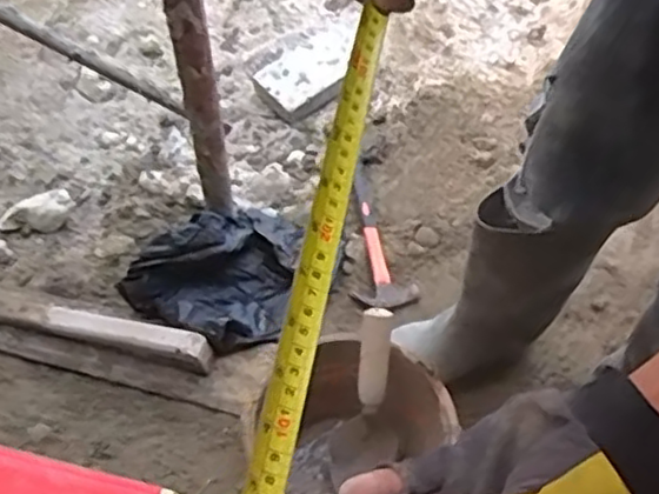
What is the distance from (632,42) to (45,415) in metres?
0.878

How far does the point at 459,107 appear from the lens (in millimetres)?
1361

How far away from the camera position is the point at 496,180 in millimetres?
1278

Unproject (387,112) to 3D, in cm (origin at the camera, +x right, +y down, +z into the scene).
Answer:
(9.9, -22.6, 133.9)

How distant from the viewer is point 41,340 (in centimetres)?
109.7

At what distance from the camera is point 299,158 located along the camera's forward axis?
1278 mm

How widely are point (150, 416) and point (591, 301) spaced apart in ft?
2.221

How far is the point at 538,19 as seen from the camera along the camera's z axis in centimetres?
148.6

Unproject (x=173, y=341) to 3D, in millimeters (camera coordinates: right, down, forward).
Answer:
(-211, 130, 1053)

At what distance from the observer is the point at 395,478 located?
375mm

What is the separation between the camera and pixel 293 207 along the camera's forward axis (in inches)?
47.98

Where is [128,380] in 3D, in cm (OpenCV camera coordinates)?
(-27.6, 18.6, 106.8)

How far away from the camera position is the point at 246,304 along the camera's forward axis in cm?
114.0

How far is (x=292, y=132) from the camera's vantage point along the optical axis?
1.308 m
